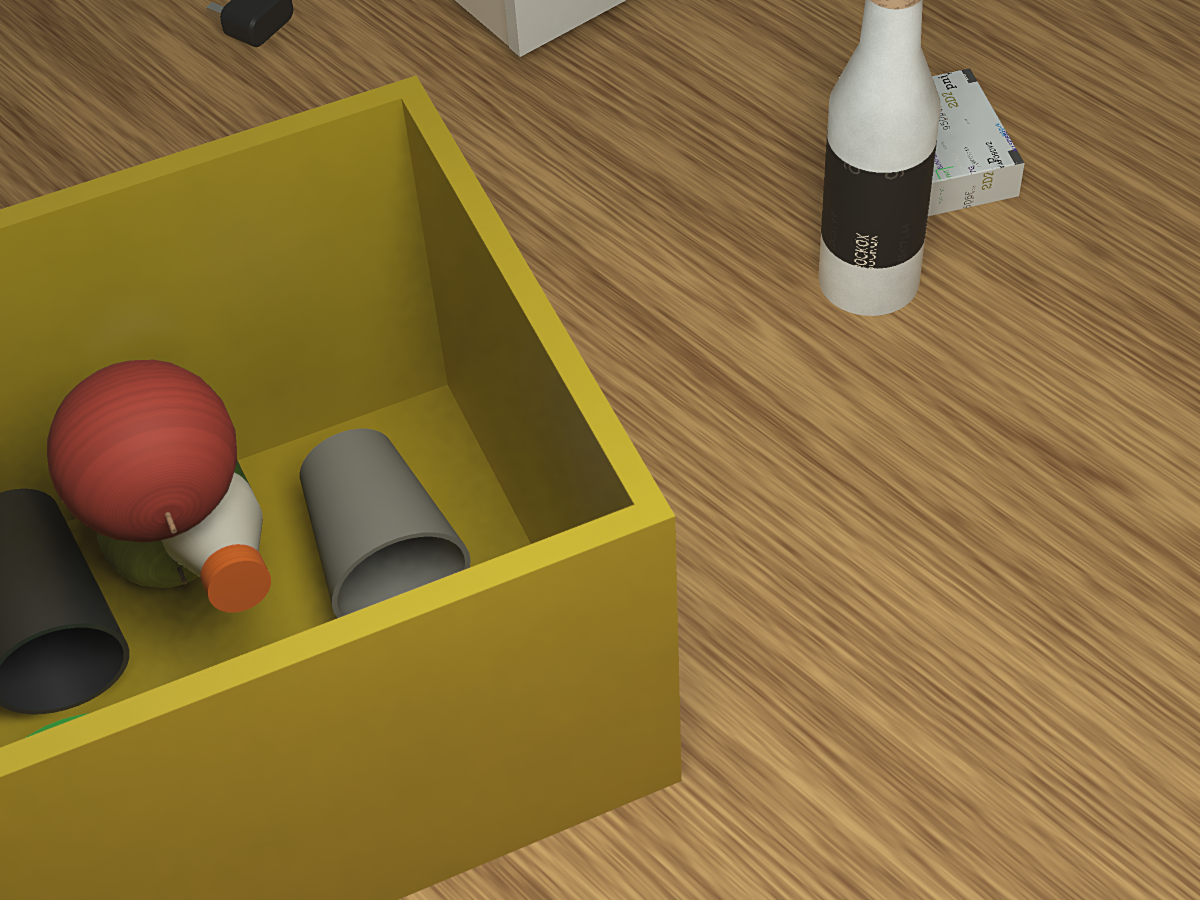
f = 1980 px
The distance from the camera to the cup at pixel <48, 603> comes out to 97.5 cm.
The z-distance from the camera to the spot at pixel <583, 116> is 128.0 cm.
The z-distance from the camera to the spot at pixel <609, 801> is 96.2 cm.
